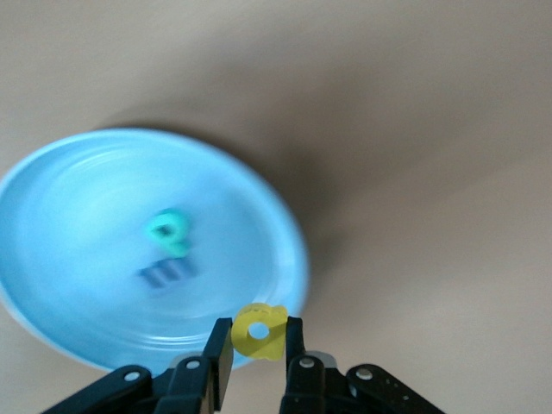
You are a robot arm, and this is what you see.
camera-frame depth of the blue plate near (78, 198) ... 0.206 m
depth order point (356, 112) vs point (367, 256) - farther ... point (367, 256)
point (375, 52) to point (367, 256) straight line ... 0.134 m
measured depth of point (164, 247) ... 0.223 m
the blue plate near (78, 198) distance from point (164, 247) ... 0.060 m
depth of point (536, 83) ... 0.190 m
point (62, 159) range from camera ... 0.183 m
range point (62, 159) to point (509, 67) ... 0.254 m
